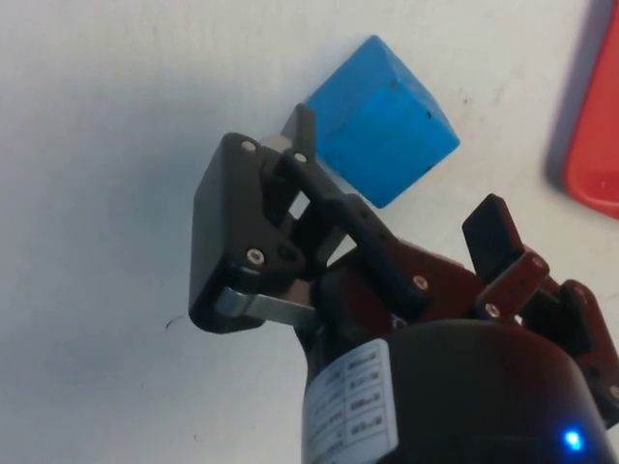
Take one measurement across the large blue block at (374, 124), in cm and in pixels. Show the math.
Actual size ≈ 6.9 cm
Opposite edges: (331, 76), (421, 176)
Size in pixels = sqrt((421 - 331)^2 + (176 - 76)^2) = 135 px
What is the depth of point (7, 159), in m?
0.315
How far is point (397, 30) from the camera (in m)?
0.291
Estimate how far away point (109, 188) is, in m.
0.330
